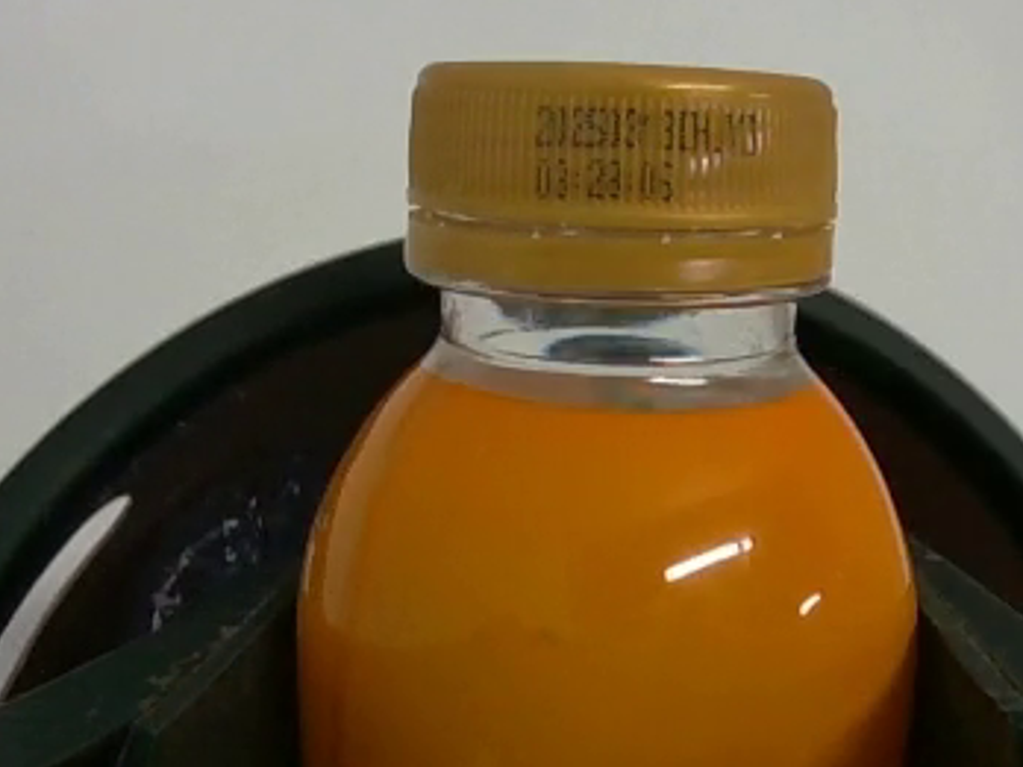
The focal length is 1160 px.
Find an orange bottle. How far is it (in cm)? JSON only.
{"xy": [612, 606], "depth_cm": 9.5}
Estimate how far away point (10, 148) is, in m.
0.384
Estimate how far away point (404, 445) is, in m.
0.106
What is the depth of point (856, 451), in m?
0.115
